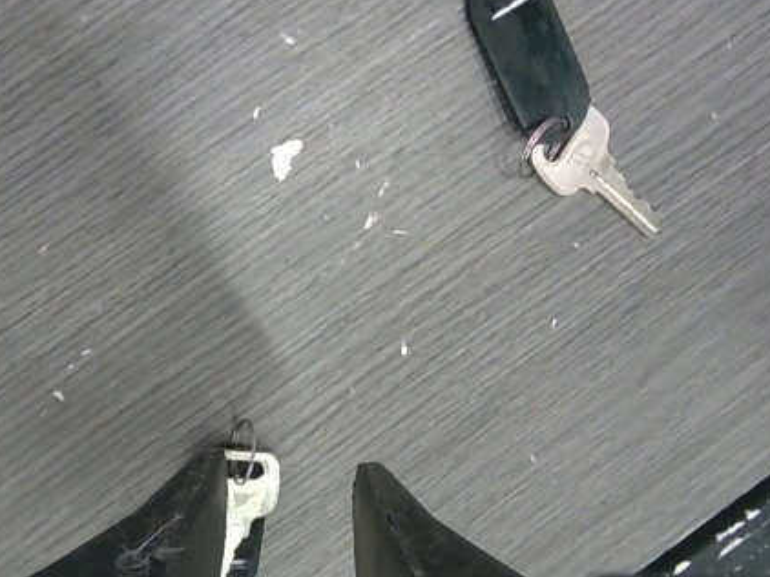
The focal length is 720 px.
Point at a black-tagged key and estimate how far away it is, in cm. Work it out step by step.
Location: (513, 20)
Edge pixels: (487, 68), (566, 35)
Apparent size = √((566 − 487)² + (68 − 35)²) = 86 px
True size ≈ 2.3 cm
Depth = focal length × true size ÷ apparent size = 720 × 2.3 ÷ 86 = 19.3 cm
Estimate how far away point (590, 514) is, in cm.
24.3
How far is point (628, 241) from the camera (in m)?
0.21
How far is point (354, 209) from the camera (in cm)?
18.8
